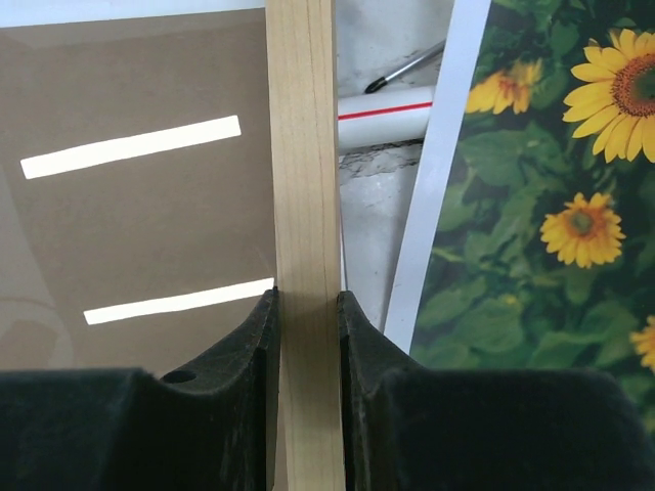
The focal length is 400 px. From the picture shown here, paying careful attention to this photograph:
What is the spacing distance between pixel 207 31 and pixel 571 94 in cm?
17.4

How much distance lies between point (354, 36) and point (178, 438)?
219 mm

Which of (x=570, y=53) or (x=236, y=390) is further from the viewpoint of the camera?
(x=570, y=53)

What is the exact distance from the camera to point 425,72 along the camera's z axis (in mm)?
216

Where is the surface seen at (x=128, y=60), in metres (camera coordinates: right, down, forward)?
(-0.092, -0.086, 0.181)

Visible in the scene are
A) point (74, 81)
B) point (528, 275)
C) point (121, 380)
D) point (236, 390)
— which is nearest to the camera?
point (121, 380)

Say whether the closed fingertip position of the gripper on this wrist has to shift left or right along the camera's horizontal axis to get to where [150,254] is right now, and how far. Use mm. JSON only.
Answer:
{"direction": "left", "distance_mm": 83}

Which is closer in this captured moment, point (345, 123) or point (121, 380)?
point (121, 380)

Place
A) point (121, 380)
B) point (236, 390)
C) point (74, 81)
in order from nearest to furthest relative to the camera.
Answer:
point (121, 380) → point (236, 390) → point (74, 81)

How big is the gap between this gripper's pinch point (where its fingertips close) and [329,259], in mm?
19

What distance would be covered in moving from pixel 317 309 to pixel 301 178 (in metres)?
0.05

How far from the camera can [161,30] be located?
0.18 m

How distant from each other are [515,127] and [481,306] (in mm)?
94

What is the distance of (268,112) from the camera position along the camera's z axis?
187mm

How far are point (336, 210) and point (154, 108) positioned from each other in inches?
4.30

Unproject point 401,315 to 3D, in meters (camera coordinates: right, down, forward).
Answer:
(0.039, 0.037, 0.221)

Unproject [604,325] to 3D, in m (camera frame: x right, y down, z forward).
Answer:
(0.151, 0.043, 0.219)

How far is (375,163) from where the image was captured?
0.22 metres

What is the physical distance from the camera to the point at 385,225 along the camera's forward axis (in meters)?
0.22

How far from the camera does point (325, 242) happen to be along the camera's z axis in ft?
0.46

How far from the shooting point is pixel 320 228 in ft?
0.46

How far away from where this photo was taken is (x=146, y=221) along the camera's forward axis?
0.636 feet

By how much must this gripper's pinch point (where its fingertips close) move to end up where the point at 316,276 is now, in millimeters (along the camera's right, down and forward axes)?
(1, -10, -9)

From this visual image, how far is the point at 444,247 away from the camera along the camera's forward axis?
21.1 cm

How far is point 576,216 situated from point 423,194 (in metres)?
0.08

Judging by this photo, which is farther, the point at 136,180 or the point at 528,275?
the point at 528,275

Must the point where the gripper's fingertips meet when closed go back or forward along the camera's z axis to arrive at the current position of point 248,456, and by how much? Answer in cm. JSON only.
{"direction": "back", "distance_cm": 7.1}
